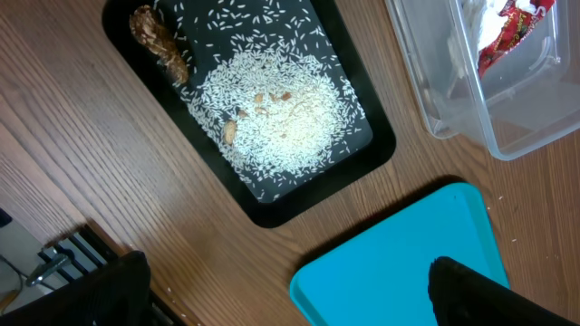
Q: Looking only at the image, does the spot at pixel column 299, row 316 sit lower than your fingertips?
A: yes
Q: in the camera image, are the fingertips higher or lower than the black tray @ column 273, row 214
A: lower
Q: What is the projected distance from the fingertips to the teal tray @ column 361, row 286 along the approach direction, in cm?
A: around 25.2 centimetres
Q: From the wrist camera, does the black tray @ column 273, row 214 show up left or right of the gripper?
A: left
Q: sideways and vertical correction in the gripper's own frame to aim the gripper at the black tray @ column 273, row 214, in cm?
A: 2.3 centimetres to the left, then 14.4 centimetres down
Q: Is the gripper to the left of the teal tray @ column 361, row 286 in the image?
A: yes
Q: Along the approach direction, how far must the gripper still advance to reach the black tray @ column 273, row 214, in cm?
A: around 22.9 centimetres
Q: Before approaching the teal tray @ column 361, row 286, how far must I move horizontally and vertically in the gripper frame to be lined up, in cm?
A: 10.7 centimetres to the right, then 29.6 centimetres down
